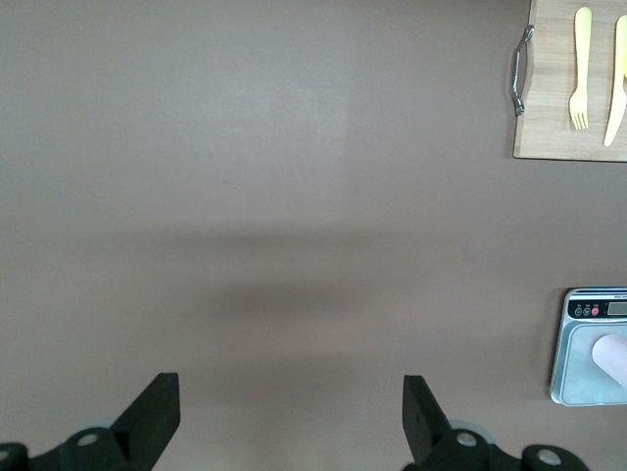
the camera and the scale at 578,378 less than 30 cm apart? Answer yes or no.
No.
What's the distance to the board at 554,108 from the camera position?
54.3 cm.
What's the depth of pixel 179,241 in this frame?
53.5 cm.
Estimate, in the real 3D scene, the distance from the scale at 578,378 to the board at 554,108.
42.6 cm.
